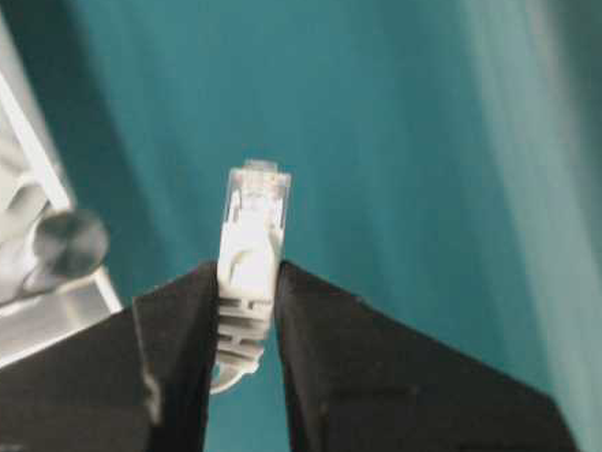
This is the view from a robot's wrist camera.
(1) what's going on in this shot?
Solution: A dark gripper is holding a small white and clear network-style connector over a teal surface, with a metal fixture off to the left.
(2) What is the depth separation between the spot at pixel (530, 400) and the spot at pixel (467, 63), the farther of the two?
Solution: 177 mm.
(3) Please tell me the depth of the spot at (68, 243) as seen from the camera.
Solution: 133 mm.
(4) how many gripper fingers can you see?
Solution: Two
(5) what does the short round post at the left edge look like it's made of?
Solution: Shiny metal
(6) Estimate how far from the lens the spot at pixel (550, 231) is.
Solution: 269 mm.
